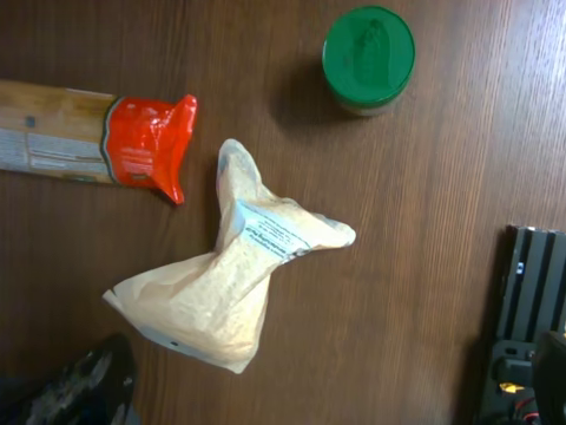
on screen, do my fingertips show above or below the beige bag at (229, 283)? below
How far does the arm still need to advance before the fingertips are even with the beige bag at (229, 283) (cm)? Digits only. 18.3
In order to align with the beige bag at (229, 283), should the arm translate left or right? left
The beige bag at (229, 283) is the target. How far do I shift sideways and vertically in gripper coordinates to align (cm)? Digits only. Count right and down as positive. -8.8, 11.0
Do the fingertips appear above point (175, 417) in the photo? yes
